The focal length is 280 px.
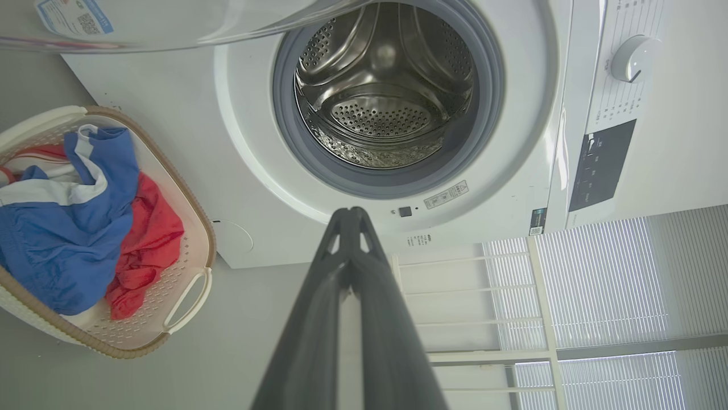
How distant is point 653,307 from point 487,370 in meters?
1.128

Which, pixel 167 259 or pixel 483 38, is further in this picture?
pixel 167 259

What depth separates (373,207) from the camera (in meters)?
0.549

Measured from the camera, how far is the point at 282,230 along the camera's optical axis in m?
0.590

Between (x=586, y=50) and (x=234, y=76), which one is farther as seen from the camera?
(x=234, y=76)

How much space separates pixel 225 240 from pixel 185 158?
0.216 metres

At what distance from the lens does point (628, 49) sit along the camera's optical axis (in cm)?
33.1

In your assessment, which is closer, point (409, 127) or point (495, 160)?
point (495, 160)

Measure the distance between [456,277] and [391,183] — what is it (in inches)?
68.23

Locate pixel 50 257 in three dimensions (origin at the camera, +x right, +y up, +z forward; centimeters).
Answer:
(-35.0, -6.9, 29.5)

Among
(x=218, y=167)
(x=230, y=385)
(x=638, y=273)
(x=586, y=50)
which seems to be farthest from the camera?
(x=638, y=273)

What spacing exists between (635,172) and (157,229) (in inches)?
30.59

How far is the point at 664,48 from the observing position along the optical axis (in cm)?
33.8

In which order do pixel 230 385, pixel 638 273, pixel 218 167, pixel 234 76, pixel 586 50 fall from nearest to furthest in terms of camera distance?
1. pixel 586 50
2. pixel 234 76
3. pixel 218 167
4. pixel 230 385
5. pixel 638 273

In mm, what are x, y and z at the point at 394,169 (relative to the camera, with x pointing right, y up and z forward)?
(61, 52, 538)

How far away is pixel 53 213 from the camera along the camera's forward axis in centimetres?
32.2

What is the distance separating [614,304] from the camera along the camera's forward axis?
1.755 meters

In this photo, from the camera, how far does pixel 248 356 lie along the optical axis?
0.739 m

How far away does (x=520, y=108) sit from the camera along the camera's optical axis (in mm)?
400

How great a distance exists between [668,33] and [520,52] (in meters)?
0.187

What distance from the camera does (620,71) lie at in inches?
13.56

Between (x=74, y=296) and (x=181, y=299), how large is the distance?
0.141 meters

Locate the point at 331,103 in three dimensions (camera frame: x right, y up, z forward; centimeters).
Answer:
(-9.1, 27.3, 82.0)
